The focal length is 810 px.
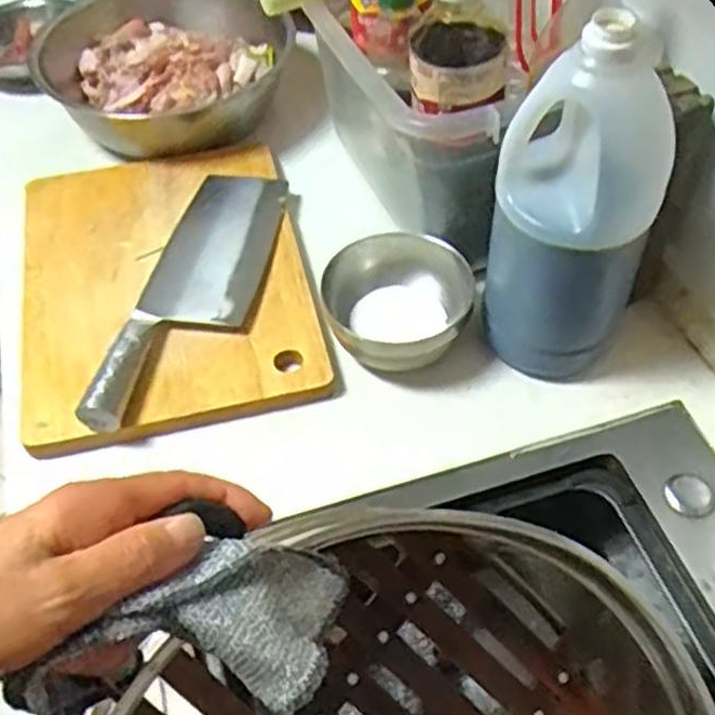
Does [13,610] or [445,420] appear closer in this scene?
[13,610]

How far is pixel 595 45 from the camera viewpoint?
0.49m

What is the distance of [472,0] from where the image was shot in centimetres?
56.5

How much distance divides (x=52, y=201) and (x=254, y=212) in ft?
0.64

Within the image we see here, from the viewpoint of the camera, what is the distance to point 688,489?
61.3 cm

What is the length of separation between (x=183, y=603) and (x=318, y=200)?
631 mm

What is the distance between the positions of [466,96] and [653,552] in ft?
1.20

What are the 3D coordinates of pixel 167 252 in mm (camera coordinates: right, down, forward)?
(-178, -99, 764)

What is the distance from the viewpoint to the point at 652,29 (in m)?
0.63

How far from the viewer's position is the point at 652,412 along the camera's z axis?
65.3cm

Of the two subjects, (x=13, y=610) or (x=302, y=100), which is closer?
(x=13, y=610)

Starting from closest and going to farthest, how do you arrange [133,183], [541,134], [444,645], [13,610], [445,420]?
[13,610]
[444,645]
[541,134]
[445,420]
[133,183]

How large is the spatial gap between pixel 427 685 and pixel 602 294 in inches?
12.20

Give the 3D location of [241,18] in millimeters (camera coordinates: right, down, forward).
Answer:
(-134, -390, 937)

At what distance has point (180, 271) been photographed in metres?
0.75

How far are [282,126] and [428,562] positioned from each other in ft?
1.94

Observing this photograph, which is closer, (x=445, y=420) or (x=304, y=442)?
(x=445, y=420)

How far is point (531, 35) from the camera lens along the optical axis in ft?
2.25

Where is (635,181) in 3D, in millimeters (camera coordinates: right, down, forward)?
(185, -117, 533)

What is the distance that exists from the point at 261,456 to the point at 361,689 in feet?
1.18

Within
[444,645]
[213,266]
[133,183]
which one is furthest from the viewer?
[133,183]

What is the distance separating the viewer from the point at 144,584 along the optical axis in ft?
1.01

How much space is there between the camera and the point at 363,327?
2.305ft
